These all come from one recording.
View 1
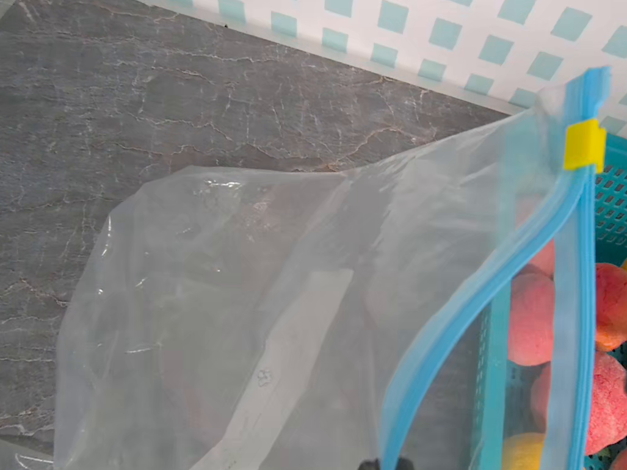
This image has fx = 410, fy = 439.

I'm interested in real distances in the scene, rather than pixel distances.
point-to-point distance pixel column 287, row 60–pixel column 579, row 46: 31.8 cm.
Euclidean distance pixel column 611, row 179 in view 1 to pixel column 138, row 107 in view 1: 43.4 cm.
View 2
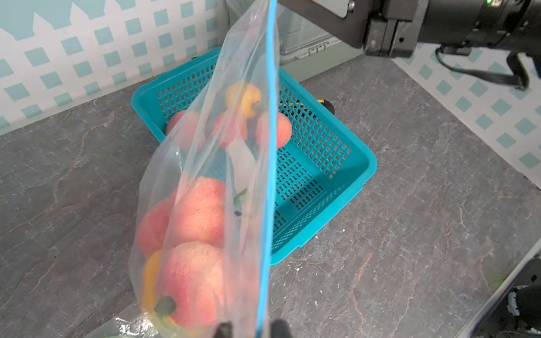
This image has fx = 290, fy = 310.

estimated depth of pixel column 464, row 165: 64.5 cm.
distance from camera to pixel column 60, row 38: 50.2 cm.
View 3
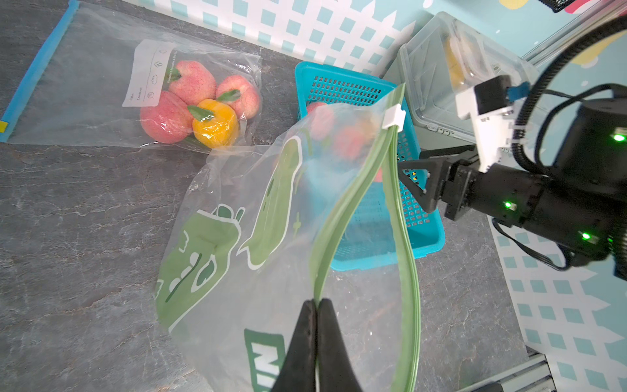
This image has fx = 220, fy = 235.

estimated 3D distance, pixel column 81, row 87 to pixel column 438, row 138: 70.1 cm.
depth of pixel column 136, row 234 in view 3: 31.5 cm.
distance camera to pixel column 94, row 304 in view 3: 27.7 cm.
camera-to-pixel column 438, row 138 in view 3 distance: 54.5 cm.
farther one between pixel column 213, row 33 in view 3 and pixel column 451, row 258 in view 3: Pixel column 451, row 258 in view 3.
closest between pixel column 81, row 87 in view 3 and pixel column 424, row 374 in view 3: Pixel column 81, row 87 in view 3.
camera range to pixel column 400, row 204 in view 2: 57.1 cm.
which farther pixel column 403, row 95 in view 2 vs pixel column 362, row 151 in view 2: Pixel column 403, row 95 in view 2.
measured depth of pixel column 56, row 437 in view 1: 30.7 cm.
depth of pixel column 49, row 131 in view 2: 52.5 cm.
